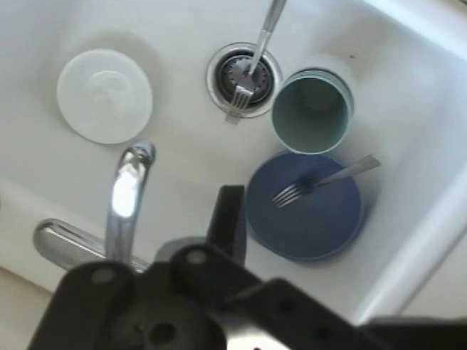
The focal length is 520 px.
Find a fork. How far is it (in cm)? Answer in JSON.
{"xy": [299, 190], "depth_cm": 76.4}
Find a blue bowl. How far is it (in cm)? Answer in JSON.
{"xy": [308, 229], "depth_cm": 77.0}
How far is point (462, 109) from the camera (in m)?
0.638
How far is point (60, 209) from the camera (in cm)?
65.7
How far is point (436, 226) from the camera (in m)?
0.598
